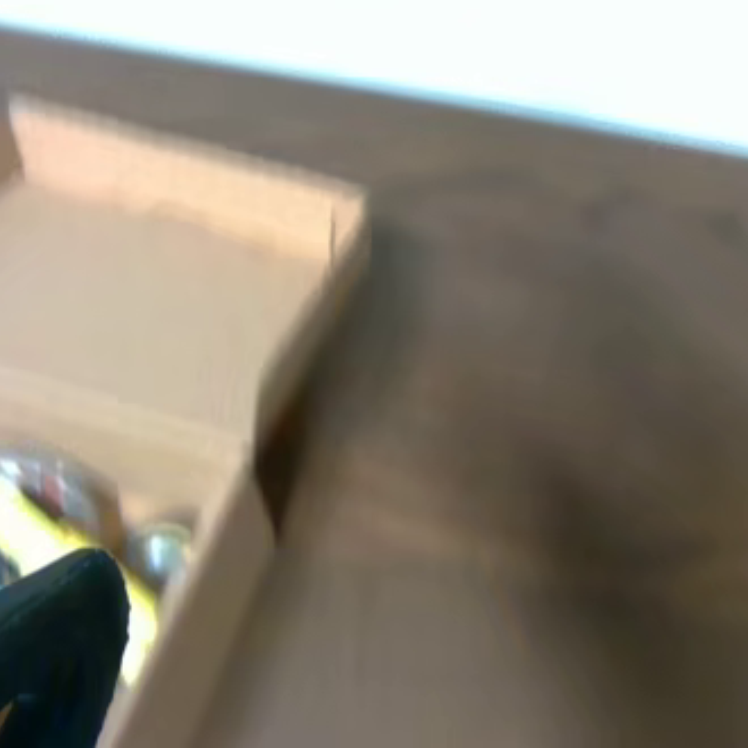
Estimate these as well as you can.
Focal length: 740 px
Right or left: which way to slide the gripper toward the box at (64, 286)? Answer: Left
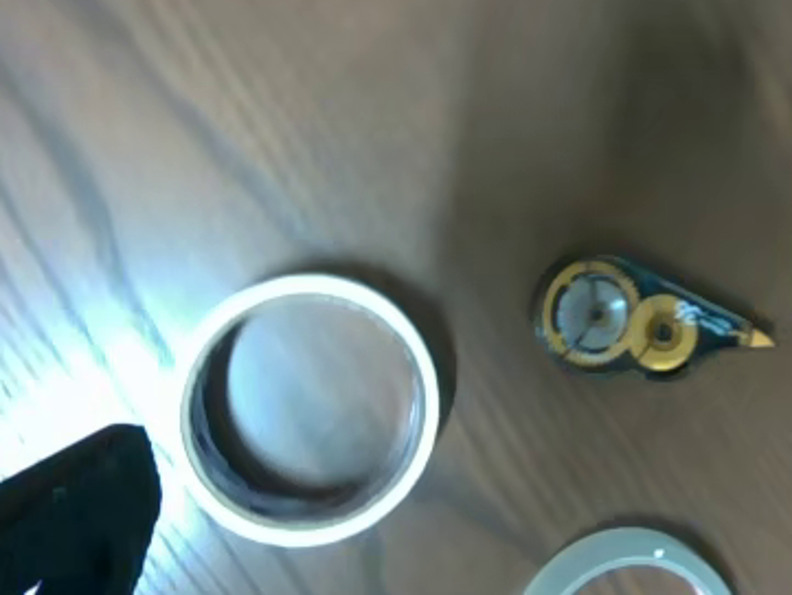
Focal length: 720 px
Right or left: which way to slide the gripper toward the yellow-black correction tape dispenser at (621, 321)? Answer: Right
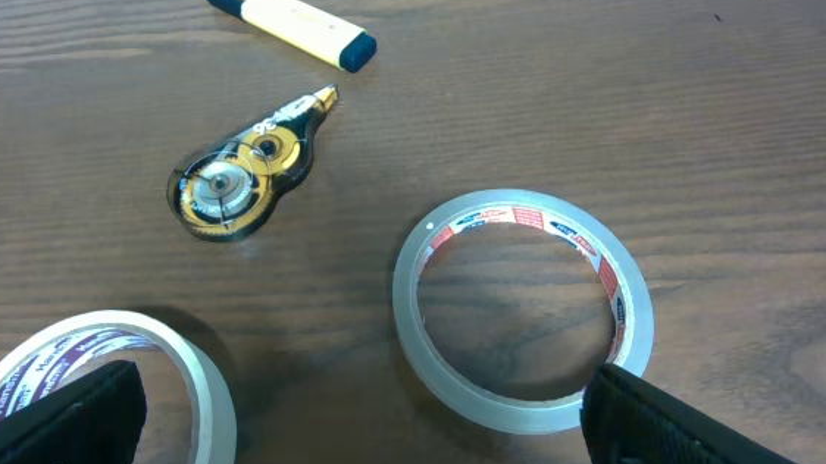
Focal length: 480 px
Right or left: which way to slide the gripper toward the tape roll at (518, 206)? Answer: Right
